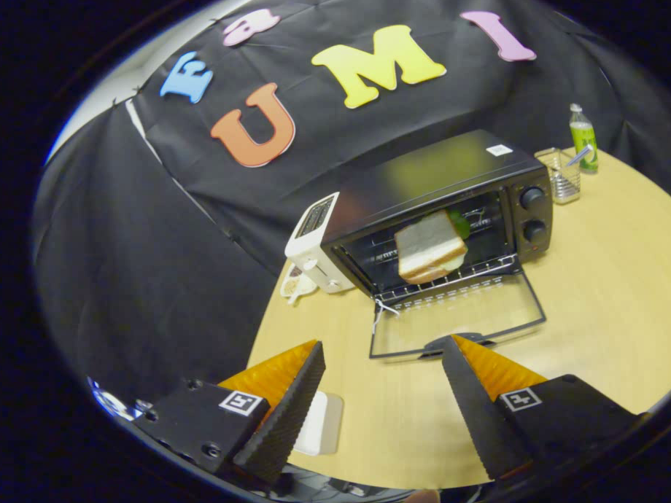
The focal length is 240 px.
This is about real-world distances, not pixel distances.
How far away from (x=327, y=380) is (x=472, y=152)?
51.4cm

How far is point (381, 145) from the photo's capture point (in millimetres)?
651

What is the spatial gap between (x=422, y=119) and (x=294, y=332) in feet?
2.486

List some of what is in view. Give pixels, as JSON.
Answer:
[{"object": "desk", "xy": [623, 277]}]

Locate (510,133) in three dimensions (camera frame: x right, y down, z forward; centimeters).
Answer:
(53.0, -44.6, 49.9)

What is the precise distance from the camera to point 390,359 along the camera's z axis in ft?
1.070

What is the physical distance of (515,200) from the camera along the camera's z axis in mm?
228

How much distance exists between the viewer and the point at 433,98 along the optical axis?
1.678ft

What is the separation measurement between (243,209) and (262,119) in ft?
1.350

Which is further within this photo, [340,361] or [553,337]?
[340,361]

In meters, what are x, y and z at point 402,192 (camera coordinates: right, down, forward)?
(0.095, -0.100, 0.326)

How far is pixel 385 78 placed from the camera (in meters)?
0.512

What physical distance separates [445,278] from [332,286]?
0.793 ft

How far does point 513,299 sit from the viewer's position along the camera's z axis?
0.274 meters

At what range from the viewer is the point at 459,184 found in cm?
26.1

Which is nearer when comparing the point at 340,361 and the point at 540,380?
the point at 540,380

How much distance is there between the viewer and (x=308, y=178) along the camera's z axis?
2.529ft

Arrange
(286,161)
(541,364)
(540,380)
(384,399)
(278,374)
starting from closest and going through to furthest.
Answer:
(540,380), (278,374), (541,364), (384,399), (286,161)
